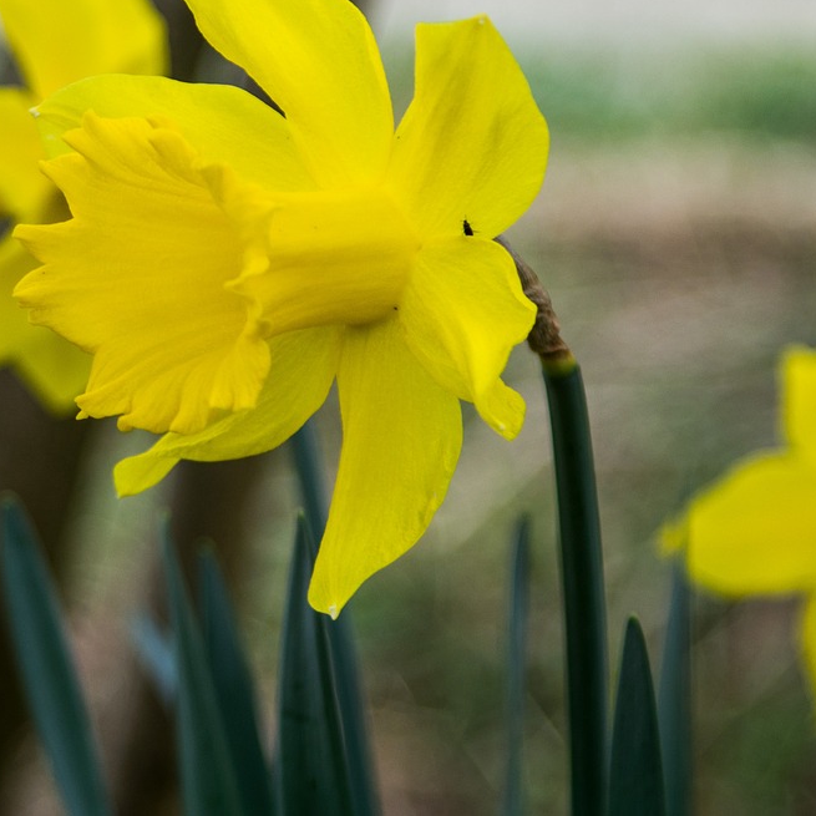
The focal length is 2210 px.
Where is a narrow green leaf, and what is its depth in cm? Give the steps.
Position in the image: (196, 706)
Opposite edges: (165, 521), (214, 815)
Apparent size = √((214 - 165)² + (815 - 521)²) = 298 px
True size ≈ 4.3 cm
Depth = focal length × true size / apparent size = 2210 × 4.3 / 298 = 31.9 cm
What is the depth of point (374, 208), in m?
0.267
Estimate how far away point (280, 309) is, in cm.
26.1
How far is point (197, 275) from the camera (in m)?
0.267
